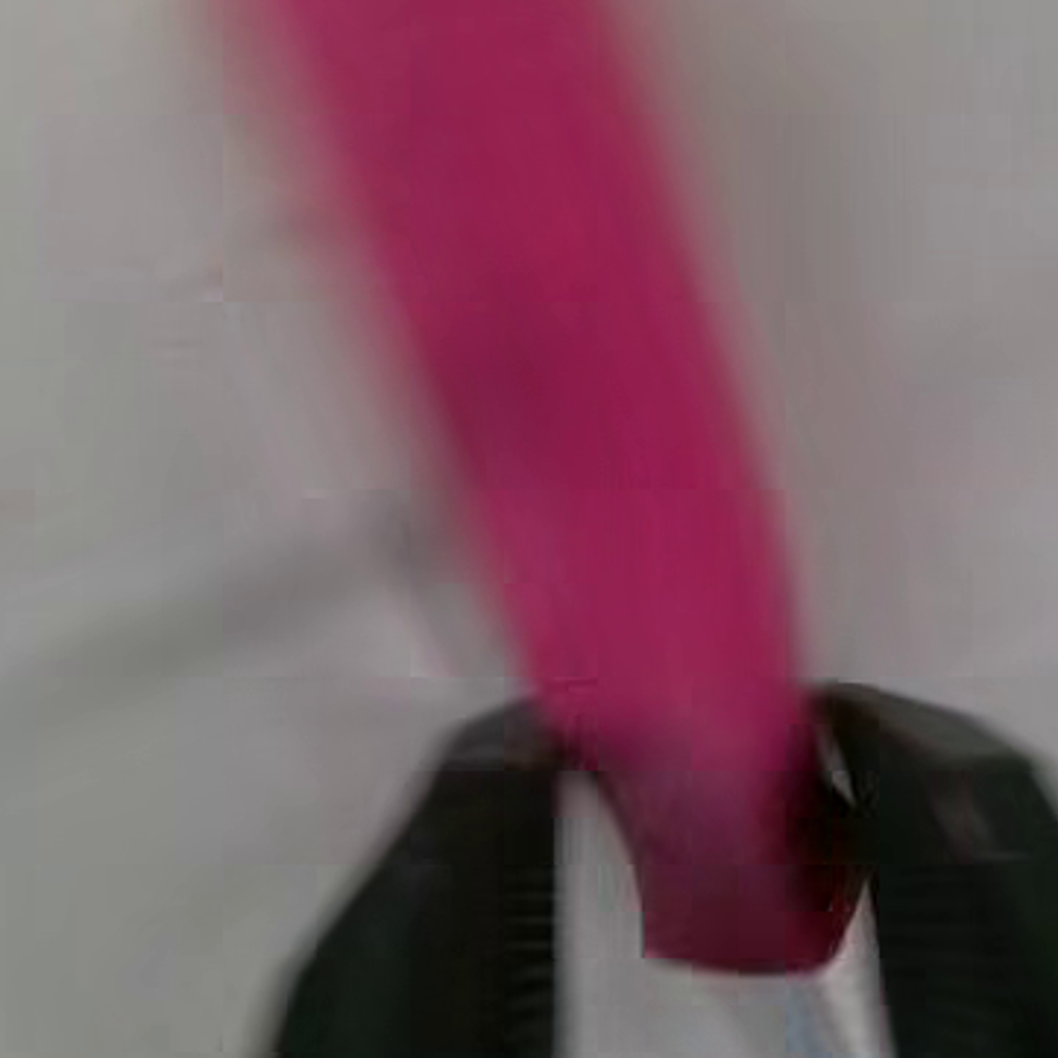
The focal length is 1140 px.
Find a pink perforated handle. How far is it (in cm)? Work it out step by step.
Location: (511, 271)
Endpoints: (449, 473), (729, 368)
Size in pixels = √((729 - 449)² + (473 - 368)²) = 299 px
Physical size ≈ 2.1 cm
Depth = focal length × physical size / size in pixels = 1140 × 2.1 / 299 = 8.0 cm
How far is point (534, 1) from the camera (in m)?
0.067
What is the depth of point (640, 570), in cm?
8.1
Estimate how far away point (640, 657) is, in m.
0.083
